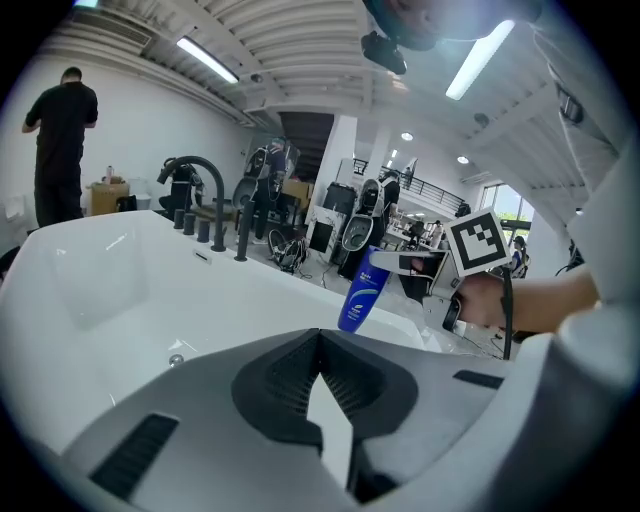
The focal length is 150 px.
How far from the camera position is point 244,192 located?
5.939 ft

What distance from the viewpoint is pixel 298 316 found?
41.4cm

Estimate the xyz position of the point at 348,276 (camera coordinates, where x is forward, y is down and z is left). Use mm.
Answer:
(2065, 284, -423)

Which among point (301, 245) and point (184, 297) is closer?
point (184, 297)

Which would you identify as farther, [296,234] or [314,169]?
[314,169]

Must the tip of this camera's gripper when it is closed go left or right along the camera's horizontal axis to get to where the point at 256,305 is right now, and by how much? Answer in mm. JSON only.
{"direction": "left", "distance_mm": 201}

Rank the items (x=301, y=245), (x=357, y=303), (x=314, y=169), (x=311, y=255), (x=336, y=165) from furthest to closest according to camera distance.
(x=314, y=169) > (x=336, y=165) > (x=311, y=255) > (x=301, y=245) > (x=357, y=303)

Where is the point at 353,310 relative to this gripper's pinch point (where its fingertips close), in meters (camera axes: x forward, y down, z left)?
(0.170, 0.052, -0.061)

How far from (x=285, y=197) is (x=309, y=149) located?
88.73 inches

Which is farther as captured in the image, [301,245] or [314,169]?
[314,169]

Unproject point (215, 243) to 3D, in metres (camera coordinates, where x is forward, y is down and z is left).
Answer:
(0.468, -0.044, 0.356)

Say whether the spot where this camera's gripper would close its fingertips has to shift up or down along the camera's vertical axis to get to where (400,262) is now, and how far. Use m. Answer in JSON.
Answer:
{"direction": "up", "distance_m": 0.044}

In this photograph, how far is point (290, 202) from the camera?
8.175 feet

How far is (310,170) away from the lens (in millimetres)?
4231

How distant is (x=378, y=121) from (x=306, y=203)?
2.010m

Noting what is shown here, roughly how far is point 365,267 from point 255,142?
556.5 centimetres

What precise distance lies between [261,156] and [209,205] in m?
2.671

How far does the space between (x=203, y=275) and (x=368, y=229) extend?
5.325 ft

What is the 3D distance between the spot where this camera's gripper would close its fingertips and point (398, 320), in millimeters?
396

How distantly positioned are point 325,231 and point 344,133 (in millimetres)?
2542

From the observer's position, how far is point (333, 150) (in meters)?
2.696

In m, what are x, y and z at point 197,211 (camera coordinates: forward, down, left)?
(2.836, -1.015, 2.735)

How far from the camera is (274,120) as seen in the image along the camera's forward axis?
9.592 feet

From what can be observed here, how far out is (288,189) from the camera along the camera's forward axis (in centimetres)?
269.3

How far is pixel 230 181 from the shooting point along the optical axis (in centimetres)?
383.7

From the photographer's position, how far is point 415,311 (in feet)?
5.677

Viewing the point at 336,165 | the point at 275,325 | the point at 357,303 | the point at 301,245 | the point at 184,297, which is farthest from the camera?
the point at 336,165
